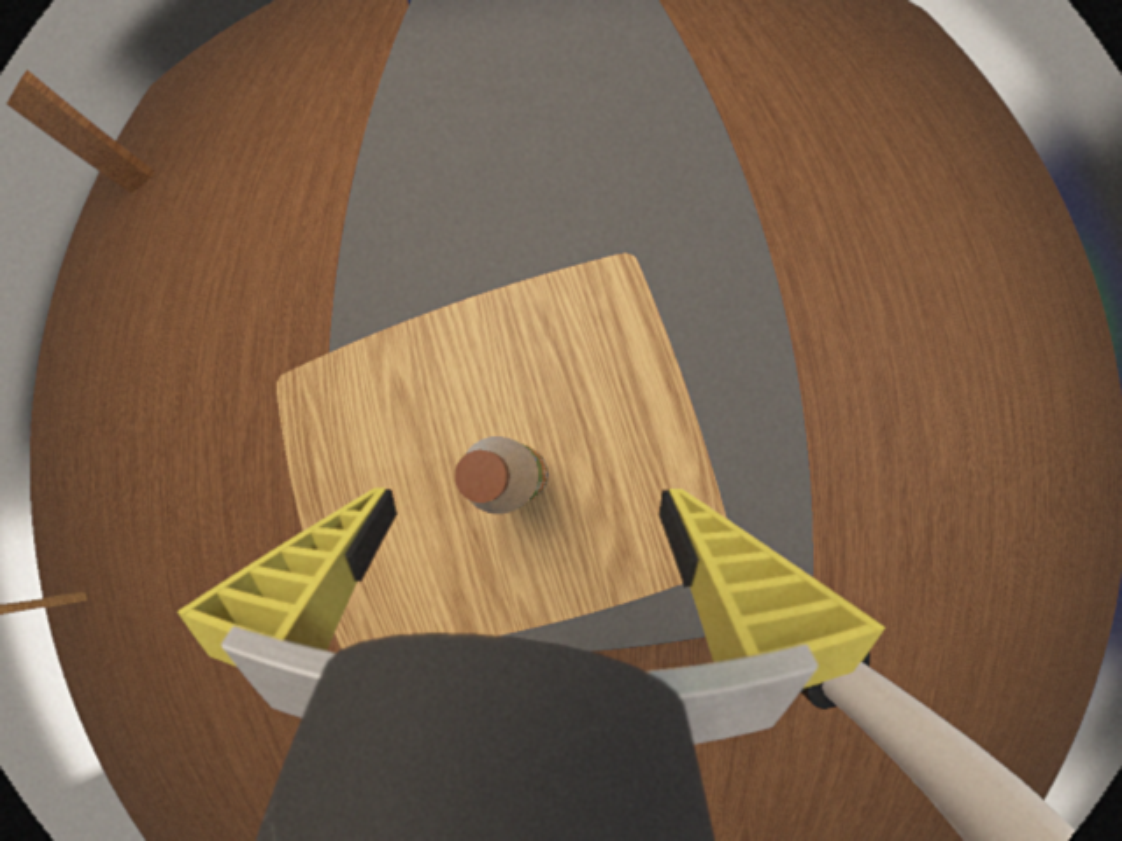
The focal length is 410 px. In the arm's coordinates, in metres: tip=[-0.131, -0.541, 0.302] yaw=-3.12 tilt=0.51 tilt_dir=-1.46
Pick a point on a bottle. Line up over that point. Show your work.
Bottle: pixel (493, 475)
Going straight down, the gripper lands at: (561, 480)
Gap right in the picture ≈ -0.032 m
Gap up in the picture ≈ 0.007 m
Picture right, in the arm's axes = (cos(yaw), sin(yaw)) = (cos(-3.12), sin(-3.12)) = (-1.000, -0.022)
Picture up, in the arm's axes = (-sin(yaw), cos(yaw)) = (0.022, -1.000)
Move = gap right · picture right + gap up · picture up = -0.032 · (-1.000, -0.022) + 0.007 · (0.022, -1.000) = (0.032, -0.006) m
Target = tip + move = (-0.131, -0.541) + (0.032, -0.006) = (-0.099, -0.547) m
Distance to move = √(0.032² + (-0.006)²) = 0.033 m
Lined up already (within 0.02 m)? 0.033 ≥ 0.02, so no
